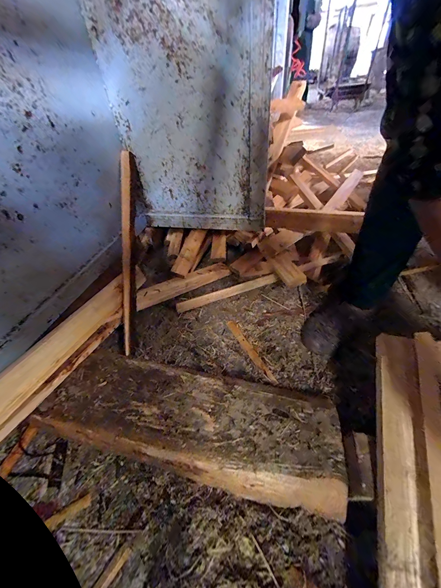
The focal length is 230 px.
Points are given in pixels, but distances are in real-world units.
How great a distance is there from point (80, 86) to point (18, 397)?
0.550m

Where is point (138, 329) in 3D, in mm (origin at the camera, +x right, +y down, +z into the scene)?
(-194, 85, 557)

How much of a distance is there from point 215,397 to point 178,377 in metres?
0.079

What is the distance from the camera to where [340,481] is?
0.315 metres

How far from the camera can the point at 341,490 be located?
12.26 inches

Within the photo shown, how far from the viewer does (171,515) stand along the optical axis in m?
0.323

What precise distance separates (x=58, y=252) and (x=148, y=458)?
37.5 centimetres

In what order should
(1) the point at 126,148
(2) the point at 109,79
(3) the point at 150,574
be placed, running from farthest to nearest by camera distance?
(1) the point at 126,148 → (2) the point at 109,79 → (3) the point at 150,574

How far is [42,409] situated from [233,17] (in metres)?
0.714

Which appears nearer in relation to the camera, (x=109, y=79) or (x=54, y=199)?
(x=54, y=199)

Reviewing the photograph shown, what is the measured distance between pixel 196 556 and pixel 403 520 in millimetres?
249

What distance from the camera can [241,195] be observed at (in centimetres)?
58.8

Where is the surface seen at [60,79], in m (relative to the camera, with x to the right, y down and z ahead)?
(-0.272, -0.363, 0.398)

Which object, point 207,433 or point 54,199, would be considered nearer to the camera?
point 207,433

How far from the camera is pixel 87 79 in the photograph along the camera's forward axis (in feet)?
1.482

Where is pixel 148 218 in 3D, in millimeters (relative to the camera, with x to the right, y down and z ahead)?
(-206, -215, 668)

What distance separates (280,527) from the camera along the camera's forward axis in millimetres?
308

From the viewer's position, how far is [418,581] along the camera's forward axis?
23.2 centimetres

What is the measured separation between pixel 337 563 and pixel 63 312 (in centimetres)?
54.7

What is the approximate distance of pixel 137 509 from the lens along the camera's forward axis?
331mm

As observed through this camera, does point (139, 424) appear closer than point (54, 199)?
Yes

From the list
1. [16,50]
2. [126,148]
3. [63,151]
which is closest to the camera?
[16,50]

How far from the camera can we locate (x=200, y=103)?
481mm
